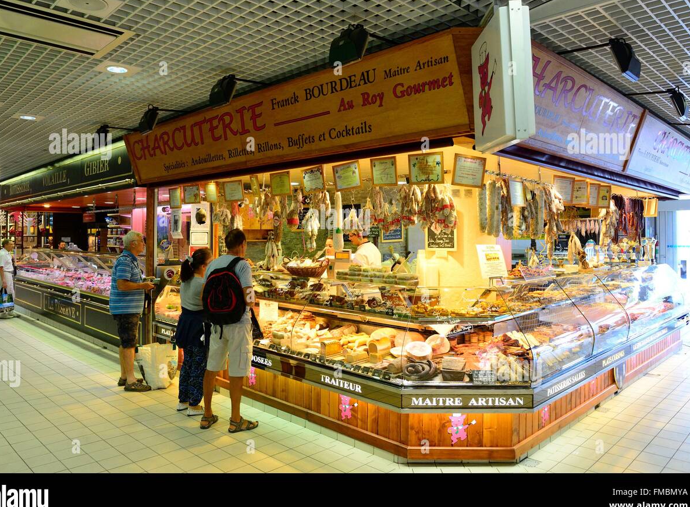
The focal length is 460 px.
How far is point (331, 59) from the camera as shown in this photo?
386 cm

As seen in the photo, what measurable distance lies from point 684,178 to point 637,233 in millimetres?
2011

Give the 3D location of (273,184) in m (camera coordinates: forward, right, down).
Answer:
(5.77, -0.90, -0.87)

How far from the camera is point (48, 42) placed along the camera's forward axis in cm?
415

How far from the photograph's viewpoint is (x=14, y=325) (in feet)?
33.3

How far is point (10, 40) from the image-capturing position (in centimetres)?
429

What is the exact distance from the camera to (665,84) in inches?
218

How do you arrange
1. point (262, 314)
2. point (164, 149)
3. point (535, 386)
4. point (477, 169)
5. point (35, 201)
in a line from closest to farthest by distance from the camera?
point (535, 386) < point (477, 169) < point (262, 314) < point (164, 149) < point (35, 201)

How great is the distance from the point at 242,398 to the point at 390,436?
2132 mm

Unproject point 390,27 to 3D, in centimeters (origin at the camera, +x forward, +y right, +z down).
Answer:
(399, 39, -196)

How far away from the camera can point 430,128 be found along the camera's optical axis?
3.77 meters

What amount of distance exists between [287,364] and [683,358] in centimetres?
683

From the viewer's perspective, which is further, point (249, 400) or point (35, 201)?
point (35, 201)

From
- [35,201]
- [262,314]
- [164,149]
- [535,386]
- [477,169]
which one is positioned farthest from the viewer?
[35,201]

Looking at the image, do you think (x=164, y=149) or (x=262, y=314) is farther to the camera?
(x=164, y=149)

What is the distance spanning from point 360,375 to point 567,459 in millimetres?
1897

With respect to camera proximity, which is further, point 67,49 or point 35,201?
point 35,201

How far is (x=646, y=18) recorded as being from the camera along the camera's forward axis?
12.7 feet

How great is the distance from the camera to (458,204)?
6.04 metres

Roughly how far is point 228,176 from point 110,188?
352 cm

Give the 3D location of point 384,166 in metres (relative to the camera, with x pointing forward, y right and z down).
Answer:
(4.60, 0.40, -0.86)

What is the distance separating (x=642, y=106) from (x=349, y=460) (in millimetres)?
5911

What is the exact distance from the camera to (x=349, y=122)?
4.36 meters
